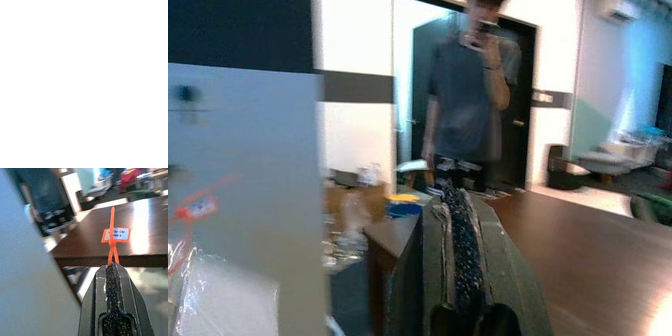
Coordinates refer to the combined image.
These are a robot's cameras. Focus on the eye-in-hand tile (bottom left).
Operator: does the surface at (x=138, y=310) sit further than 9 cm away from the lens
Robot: No
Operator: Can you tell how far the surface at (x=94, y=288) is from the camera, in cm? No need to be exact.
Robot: About 8 cm
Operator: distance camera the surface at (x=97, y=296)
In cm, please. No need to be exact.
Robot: About 7 cm
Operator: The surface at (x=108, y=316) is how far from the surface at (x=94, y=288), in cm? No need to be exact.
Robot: About 2 cm
